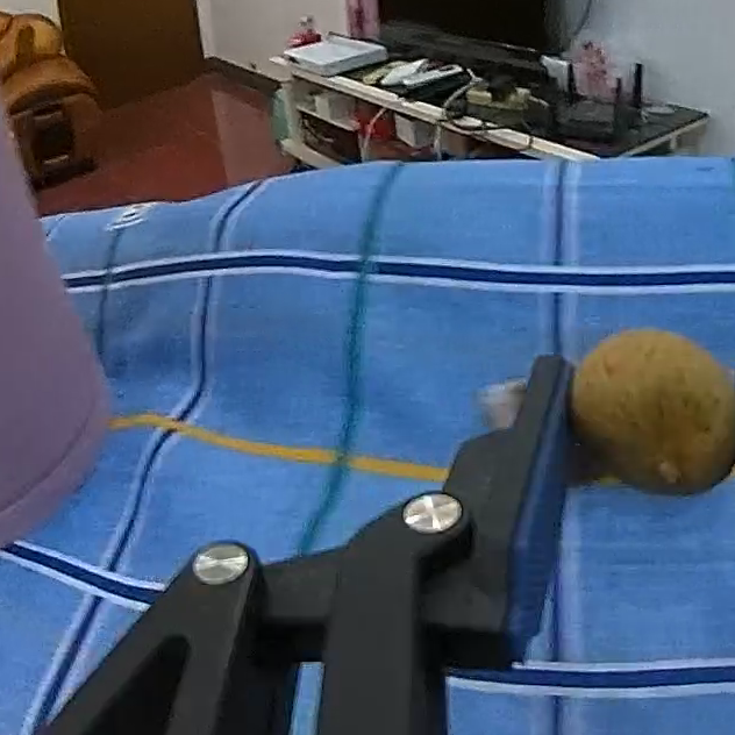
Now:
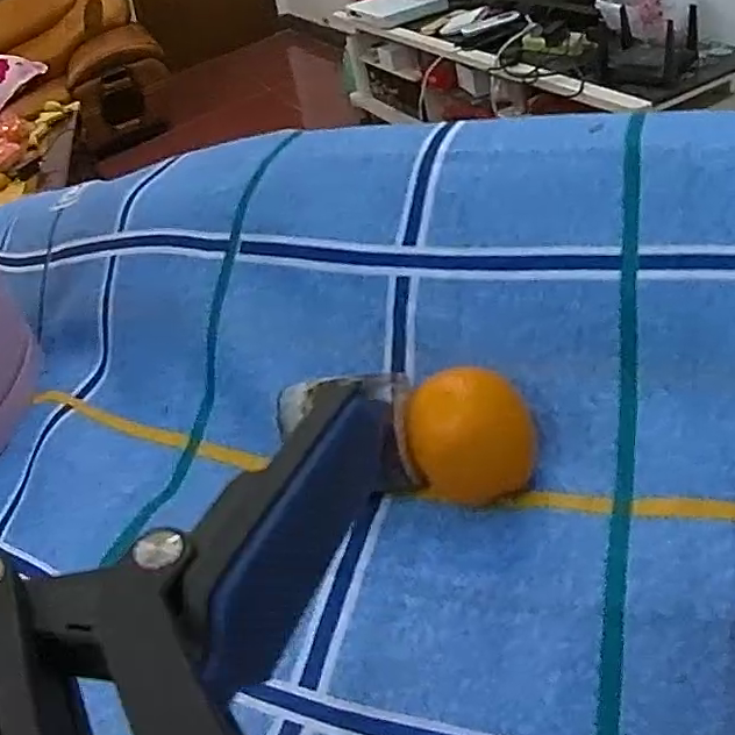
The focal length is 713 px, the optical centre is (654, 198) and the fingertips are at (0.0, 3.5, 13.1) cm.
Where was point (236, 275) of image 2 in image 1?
[373, 293]
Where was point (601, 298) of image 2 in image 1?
[734, 306]
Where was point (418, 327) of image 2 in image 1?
[576, 337]
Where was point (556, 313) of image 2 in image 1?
[696, 320]
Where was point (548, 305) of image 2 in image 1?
[689, 313]
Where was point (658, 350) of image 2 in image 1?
out of view
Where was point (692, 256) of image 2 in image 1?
out of view
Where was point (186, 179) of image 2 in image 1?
[289, 202]
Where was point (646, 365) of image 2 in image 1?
out of view
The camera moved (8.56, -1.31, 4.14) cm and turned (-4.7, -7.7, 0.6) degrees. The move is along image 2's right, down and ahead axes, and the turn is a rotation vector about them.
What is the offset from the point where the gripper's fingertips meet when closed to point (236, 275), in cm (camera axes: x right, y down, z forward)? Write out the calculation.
Same point in image 1: (373, 293)
Lens distortion: too large to triangulate
Estimated depth ≈ 23.7 cm
Right of the camera ≈ -15.9 cm
Down from the camera ≈ 2.9 cm
From the fingertips = (right, down, depth) − fingertips = (-15.9, 2.9, 23.7) − (0.0, 3.5, 13.1) = (-15.9, -0.6, 10.6) cm
Between the fingers? no
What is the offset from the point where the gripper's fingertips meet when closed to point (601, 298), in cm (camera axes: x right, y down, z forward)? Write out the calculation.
Same point in image 1: (734, 306)
Lens distortion: small
Without the rotation = (734, 306) rotated by (4.7, 7.7, -0.6) degrees = (833, 247)
Disparity in x = 833 − 601 = 232 px
Pixels from centre = 833 − 654 = 179 px
Depth = (focal length × move right − pixels from centre × move ahead) ÷ disparity = (713 × 8.56 − 179 × 4.14) ÷ 232 = (6103.28 − 741.06) ÷ 232 = 5362.22 ÷ 232 = 23.1 cm
Right of the camera = (x − centre x) × depth ÷ focal length = (601 − 654) × 23.1 ÷ 713 = -1.7 cm
Down from the camera = (y − centre y) × depth ÷ focal length = (298 − 198) × 23.1 ÷ 713 = 3.2 cm
From the fingertips = (right, down, depth) − fingertips = (-1.7, 3.2, 23.1) − (0.0, 3.5, 13.1) = (-1.7, -0.3, 10.0) cm
Between the fingers? no
